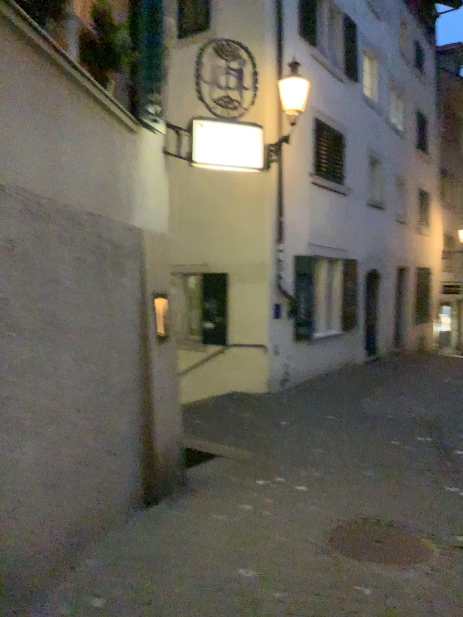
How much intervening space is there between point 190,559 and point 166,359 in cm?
172

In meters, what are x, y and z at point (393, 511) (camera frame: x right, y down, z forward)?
(1.34, 1.72, 4.24)

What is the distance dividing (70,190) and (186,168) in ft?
7.14

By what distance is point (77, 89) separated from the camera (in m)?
2.81

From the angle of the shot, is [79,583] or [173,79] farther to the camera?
[173,79]

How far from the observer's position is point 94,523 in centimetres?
311

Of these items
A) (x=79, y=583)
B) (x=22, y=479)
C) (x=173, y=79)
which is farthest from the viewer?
(x=173, y=79)

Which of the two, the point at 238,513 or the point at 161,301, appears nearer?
the point at 238,513

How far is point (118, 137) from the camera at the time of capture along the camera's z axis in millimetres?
3479

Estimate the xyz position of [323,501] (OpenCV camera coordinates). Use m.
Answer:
(0.79, 1.71, 4.41)

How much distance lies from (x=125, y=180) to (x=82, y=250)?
83cm

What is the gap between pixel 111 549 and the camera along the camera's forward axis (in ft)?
10.2

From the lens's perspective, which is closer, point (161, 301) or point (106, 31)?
point (106, 31)

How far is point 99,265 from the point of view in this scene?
126 inches

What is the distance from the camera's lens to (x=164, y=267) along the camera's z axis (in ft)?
15.3

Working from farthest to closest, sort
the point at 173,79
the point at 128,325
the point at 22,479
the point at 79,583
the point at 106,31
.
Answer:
the point at 173,79 → the point at 128,325 → the point at 106,31 → the point at 79,583 → the point at 22,479

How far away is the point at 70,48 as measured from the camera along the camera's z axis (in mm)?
2475

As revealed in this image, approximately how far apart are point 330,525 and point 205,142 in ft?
11.3

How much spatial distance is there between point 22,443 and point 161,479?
2.22m

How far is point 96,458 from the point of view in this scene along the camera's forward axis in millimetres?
3158

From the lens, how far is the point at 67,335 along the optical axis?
9.16ft

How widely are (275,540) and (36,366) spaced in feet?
6.70

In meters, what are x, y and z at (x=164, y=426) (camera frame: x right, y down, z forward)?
(-0.55, 1.04, 4.29)
